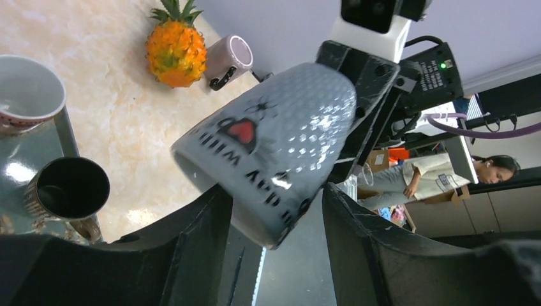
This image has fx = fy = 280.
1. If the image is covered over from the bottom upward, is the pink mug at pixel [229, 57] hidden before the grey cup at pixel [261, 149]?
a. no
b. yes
a.
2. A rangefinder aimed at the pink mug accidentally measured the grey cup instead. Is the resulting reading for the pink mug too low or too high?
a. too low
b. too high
a.
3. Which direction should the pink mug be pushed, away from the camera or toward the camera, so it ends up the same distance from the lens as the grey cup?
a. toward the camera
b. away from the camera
a.
